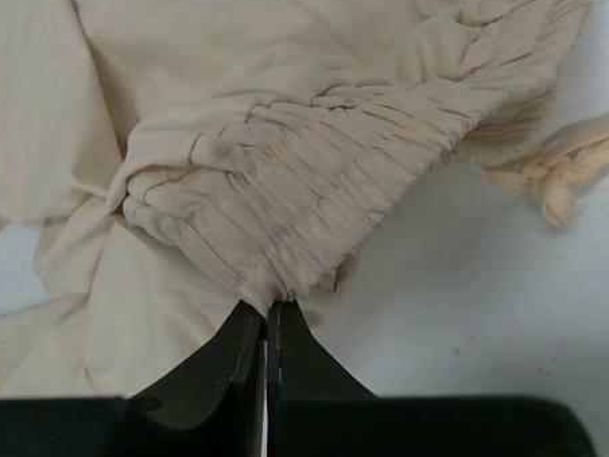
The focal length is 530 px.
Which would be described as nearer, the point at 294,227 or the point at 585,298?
the point at 294,227

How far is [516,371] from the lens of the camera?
26.2 centimetres

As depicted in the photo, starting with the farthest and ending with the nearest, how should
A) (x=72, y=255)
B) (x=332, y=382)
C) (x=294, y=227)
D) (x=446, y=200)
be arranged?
1. (x=72, y=255)
2. (x=446, y=200)
3. (x=294, y=227)
4. (x=332, y=382)

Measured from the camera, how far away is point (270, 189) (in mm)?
151

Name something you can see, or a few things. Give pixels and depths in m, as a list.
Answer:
- drawstring bow [582,153]: 0.238 m
- gathered elastic waistband [395,134]: 0.158 m

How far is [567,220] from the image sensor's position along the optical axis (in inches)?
9.55

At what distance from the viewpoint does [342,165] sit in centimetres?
15.4

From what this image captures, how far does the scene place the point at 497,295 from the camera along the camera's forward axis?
0.862 ft

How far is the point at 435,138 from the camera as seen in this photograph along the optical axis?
6.12 inches

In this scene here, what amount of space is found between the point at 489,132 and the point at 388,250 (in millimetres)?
81

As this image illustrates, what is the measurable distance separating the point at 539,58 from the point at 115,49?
253mm

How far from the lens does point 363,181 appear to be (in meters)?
0.151

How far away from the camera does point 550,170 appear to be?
9.53 inches

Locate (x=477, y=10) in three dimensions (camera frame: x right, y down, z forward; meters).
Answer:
(0.076, -0.096, 0.235)

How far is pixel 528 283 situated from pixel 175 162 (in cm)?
17.9

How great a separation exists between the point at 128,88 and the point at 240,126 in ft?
0.706

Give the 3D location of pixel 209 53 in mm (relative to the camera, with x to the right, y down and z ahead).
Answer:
(-56, -104, 314)

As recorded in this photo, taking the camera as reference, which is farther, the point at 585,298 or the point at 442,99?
the point at 585,298
